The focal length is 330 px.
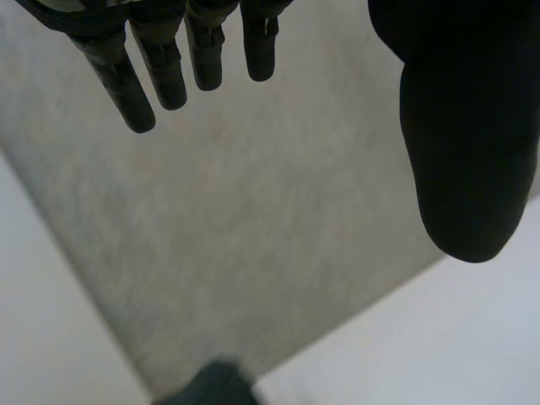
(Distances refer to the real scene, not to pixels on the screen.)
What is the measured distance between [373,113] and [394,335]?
0.376 meters

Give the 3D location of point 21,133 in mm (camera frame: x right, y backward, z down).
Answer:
(-396, -522, -114)

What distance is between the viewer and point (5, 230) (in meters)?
0.502

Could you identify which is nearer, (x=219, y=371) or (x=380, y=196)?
(x=219, y=371)

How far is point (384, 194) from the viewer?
1.968 ft

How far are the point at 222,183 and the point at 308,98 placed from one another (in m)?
0.214

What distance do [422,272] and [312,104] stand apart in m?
0.362

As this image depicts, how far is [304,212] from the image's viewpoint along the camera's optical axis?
58.0cm

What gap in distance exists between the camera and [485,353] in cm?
34.6

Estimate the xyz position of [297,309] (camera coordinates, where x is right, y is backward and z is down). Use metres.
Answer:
(0.046, -0.575, 0.181)

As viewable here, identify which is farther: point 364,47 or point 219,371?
point 364,47

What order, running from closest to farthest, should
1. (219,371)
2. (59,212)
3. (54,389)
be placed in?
(219,371)
(54,389)
(59,212)

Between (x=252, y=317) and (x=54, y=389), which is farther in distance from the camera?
(x=252, y=317)

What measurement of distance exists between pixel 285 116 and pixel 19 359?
1.720 feet

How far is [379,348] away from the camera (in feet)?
1.502

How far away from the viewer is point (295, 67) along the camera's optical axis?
58.2 cm

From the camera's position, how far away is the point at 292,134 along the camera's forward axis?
579 millimetres

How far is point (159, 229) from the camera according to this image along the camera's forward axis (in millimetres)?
547

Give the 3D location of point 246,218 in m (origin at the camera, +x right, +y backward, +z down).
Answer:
(-0.041, -0.566, 0.023)

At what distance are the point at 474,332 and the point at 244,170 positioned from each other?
39.7cm

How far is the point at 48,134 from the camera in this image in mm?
527

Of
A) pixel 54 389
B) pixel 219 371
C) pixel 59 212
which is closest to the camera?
pixel 219 371

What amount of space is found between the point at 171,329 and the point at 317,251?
0.279 metres
